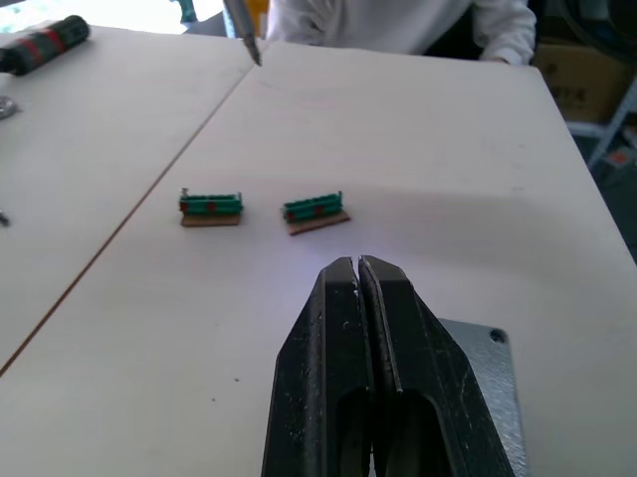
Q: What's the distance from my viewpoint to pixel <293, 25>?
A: 74.7cm
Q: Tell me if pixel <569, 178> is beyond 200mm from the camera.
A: yes
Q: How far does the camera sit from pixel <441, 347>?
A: 6.5cm
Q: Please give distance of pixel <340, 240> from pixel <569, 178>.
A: 23.8cm
